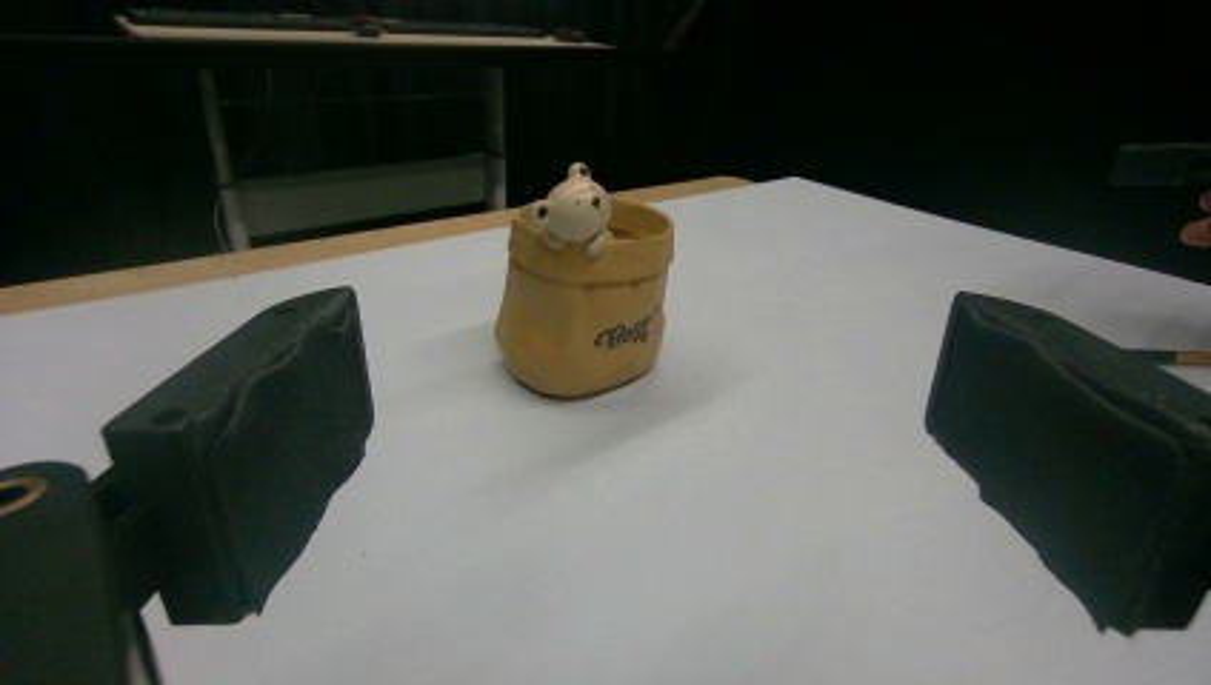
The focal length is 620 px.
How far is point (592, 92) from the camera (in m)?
2.567
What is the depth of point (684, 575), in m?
0.207
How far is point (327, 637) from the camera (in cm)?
17.8
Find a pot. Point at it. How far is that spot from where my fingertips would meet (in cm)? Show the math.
Where the fingertips would meet: at (633, 315), depth: about 10.8 cm
Pot: at (584, 303), depth: about 27.2 cm
Ahead = object depth - fingertip depth = 27.2 - 10.8 = 16.4 cm
Right of the fingertips: about -1.4 cm
Down from the fingertips: about -1.2 cm
Distance = sqrt(ahead^2 + right^2 + down^2) = sqrt(16.4^2 + (-1.4)^2 + (-1.2)^2) = 16.5 cm
